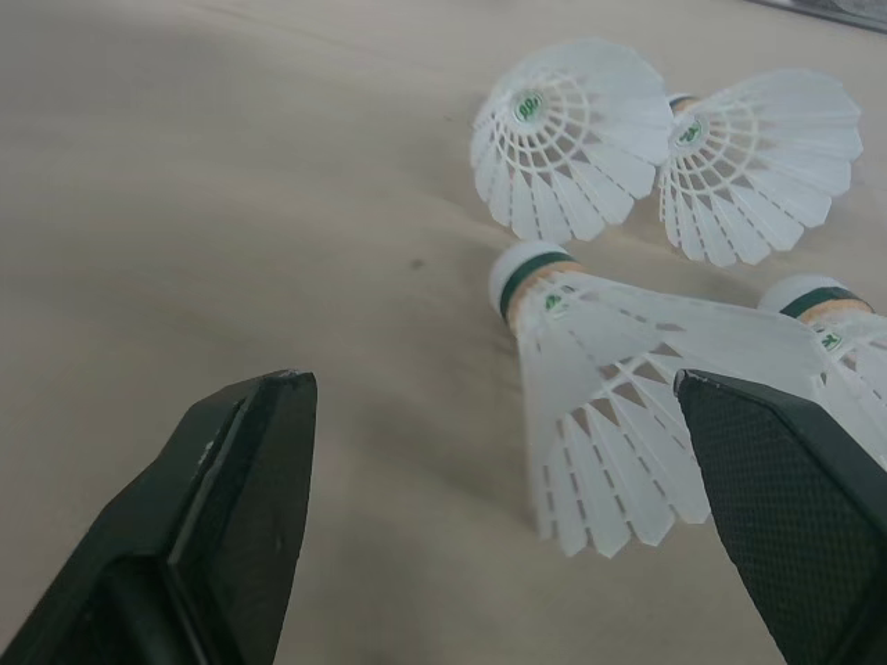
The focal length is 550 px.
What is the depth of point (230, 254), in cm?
14.9
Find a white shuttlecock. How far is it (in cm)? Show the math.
Position in the image: (574, 125)
Edges: (495, 217), (648, 65)
Size in pixels = √((648 − 495)² + (217 − 65)²) = 216 px
Real size ≈ 7.3 cm
Depth = focal length × real size / size in pixels = 550 × 7.3 / 216 = 18.6 cm
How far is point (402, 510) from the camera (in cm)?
10.8
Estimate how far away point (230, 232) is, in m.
0.155
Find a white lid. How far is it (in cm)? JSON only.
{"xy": [793, 287], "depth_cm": 16.4}
